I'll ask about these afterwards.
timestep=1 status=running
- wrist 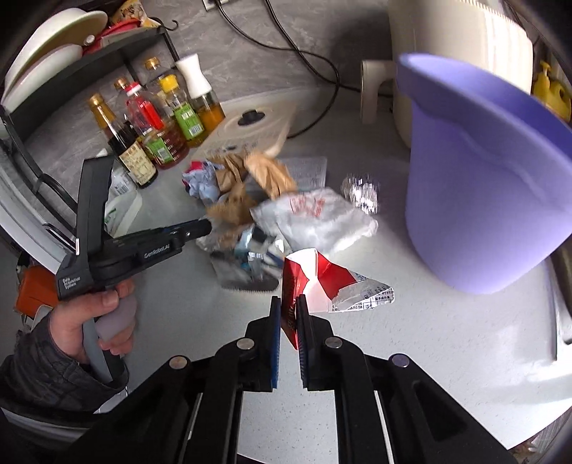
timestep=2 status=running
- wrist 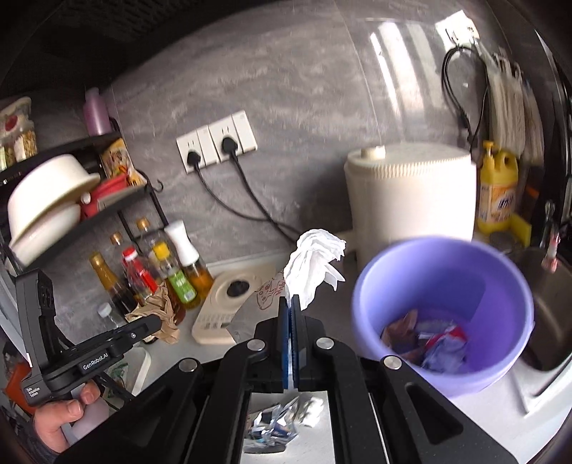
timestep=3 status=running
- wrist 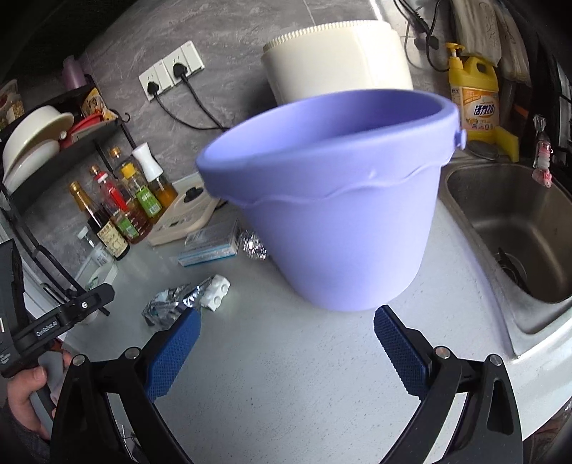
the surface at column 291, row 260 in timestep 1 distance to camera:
5.4 inches.
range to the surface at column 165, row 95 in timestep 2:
14.2 inches.
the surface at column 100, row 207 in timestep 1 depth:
4.7 inches.
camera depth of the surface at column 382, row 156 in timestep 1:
10.8 inches.
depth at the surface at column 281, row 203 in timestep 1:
7.6 inches.
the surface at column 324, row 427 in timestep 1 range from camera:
5.0 inches.
